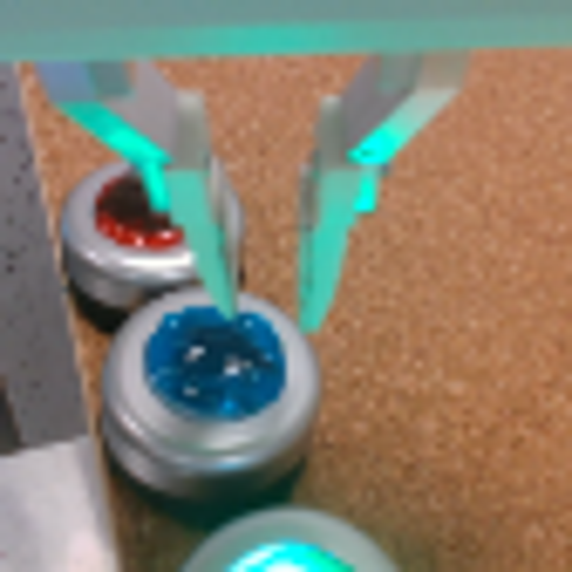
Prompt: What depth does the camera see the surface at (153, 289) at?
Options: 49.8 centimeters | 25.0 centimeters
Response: 25.0 centimeters

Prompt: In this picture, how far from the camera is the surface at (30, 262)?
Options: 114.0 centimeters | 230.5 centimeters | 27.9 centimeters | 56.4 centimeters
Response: 114.0 centimeters

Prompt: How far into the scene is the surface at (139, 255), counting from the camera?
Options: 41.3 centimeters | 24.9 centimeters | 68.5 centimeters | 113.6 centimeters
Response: 24.9 centimeters

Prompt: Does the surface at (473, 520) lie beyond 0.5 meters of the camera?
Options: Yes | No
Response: No

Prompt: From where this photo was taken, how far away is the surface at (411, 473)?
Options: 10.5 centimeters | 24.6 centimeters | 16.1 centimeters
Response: 24.6 centimeters

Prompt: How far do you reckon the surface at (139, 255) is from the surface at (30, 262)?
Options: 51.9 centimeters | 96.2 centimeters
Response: 96.2 centimeters

